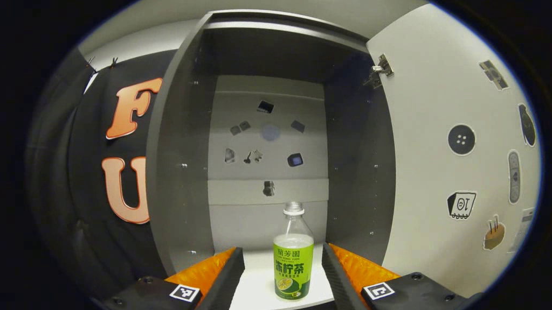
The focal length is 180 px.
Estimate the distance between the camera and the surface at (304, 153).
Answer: 19.7 inches, roughly.
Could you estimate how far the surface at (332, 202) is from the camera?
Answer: 18.0 inches, roughly.
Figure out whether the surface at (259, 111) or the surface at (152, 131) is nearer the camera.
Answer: The surface at (152, 131) is in front.
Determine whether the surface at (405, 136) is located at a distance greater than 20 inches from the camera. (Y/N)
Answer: N
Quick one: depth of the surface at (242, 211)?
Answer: Its depth is about 16.9 inches.
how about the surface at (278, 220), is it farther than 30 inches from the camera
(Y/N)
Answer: N
